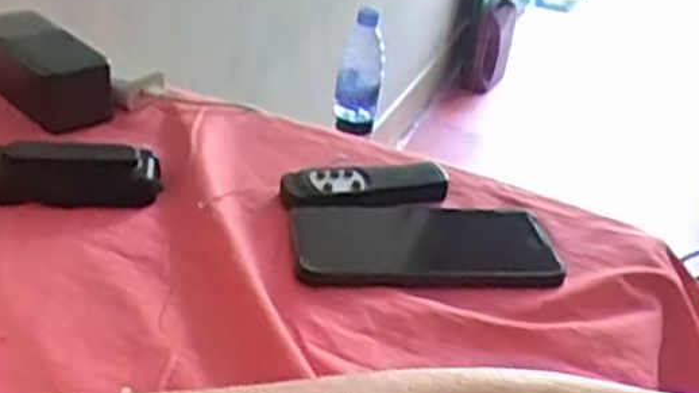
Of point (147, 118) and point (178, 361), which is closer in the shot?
point (178, 361)

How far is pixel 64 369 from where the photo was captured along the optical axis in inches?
17.17

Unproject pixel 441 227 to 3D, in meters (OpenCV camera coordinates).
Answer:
(0.062, 0.021, 0.597)

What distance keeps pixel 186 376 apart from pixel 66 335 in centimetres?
7.0

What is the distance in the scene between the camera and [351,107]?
1.317 metres

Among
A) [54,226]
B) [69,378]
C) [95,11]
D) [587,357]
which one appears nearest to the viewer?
[69,378]

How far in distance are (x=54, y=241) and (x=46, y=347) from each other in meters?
0.096

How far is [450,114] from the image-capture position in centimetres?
286.1

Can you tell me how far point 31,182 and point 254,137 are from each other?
17.2 centimetres

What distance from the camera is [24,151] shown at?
0.572 metres

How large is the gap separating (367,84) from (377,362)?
88.2cm

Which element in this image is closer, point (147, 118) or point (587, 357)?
point (587, 357)

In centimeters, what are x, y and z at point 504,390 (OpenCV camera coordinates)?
(5.4, 6.8, 31.0)

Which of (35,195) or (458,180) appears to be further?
(458,180)

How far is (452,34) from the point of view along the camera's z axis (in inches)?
95.76

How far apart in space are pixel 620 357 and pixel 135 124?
0.403 meters

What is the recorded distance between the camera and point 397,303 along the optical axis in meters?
0.503

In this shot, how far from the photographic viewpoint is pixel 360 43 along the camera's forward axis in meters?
1.268

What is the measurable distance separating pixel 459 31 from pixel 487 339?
2.036 meters

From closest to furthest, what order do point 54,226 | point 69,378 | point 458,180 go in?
1. point 69,378
2. point 54,226
3. point 458,180

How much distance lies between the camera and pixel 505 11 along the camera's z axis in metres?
2.521

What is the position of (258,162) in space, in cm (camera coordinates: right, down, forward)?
(-6.5, -2.4, 63.8)

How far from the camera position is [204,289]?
1.613ft
